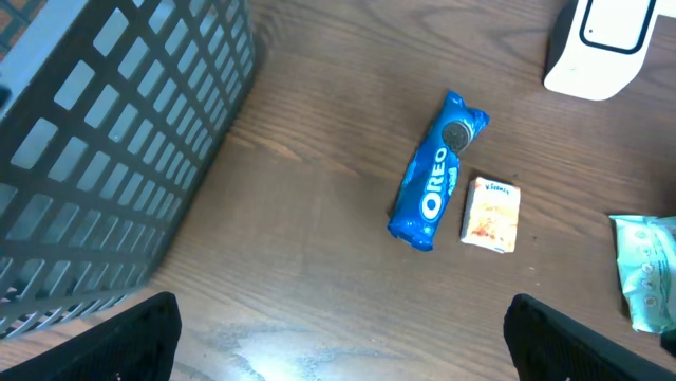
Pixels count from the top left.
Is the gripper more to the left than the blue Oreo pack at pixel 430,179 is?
Yes
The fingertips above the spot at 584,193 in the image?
No.
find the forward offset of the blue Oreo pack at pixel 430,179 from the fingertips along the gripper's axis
28.3 centimeters.
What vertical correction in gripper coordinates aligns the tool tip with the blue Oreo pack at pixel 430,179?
8.6 centimeters down.
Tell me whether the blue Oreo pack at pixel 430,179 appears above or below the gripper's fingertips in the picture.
Above.
